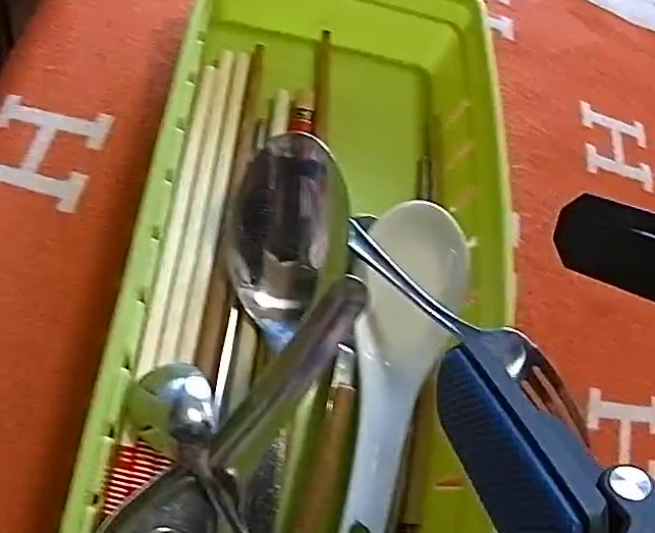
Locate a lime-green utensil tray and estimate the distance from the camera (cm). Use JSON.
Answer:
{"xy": [473, 134], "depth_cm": 23.5}

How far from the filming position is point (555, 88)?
307 mm

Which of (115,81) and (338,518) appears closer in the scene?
(338,518)

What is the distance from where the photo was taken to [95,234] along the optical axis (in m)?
0.21

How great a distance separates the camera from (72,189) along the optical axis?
8.40 inches

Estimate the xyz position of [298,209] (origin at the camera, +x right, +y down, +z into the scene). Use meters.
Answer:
(-0.009, -0.018, 0.199)

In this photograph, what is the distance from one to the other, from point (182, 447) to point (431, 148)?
159mm

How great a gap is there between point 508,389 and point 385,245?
0.371 feet

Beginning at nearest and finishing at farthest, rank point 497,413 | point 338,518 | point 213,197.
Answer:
point 497,413 < point 338,518 < point 213,197

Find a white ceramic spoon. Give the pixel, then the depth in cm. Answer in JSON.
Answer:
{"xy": [401, 327], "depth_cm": 21.4}

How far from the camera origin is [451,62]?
26.3cm

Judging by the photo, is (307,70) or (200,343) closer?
(200,343)

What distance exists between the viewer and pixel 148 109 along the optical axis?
9.24 inches

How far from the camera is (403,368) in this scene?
8.28 inches

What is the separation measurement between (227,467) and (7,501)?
7.1 centimetres

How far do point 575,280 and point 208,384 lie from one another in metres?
0.16

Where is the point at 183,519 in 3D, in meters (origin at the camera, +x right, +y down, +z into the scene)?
(-0.039, 0.076, 0.174)

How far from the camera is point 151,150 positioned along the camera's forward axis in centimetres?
22.9

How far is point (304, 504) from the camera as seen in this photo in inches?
7.62
